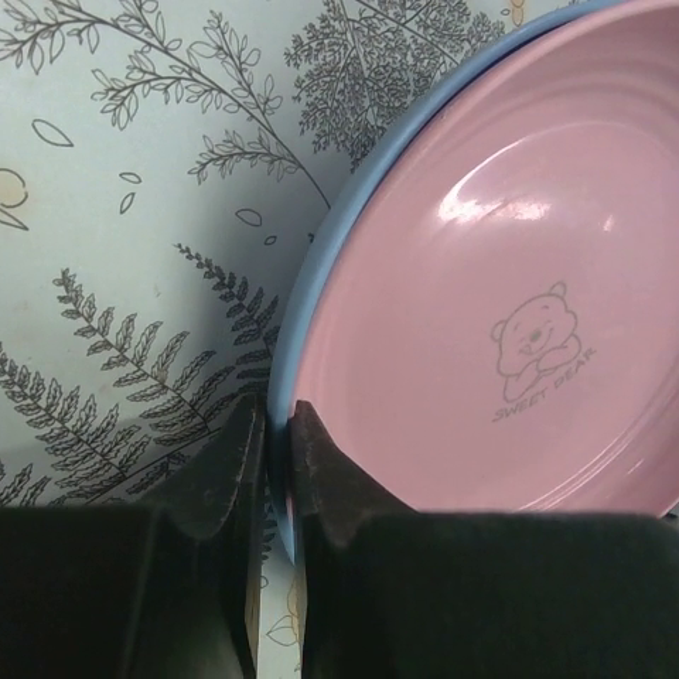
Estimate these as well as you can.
### Which way must you shift to be aligned with the light blue plate at <361, 184>: left or right?
From what I can see, right.

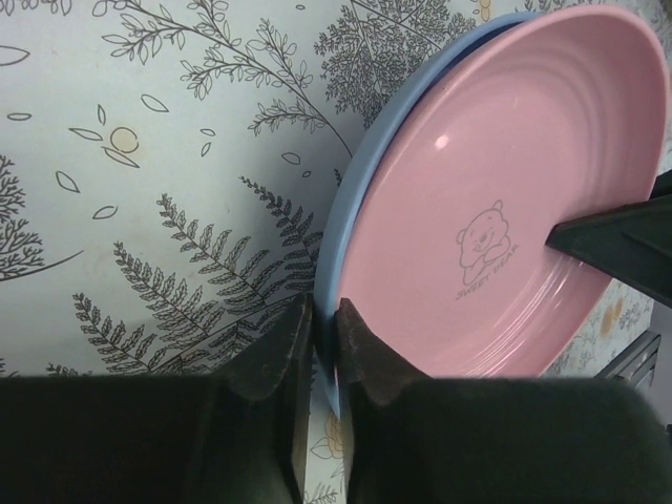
### Which way must you shift to be aligned with the light blue plate at <370, 152>: left or right?
From what I can see, right.

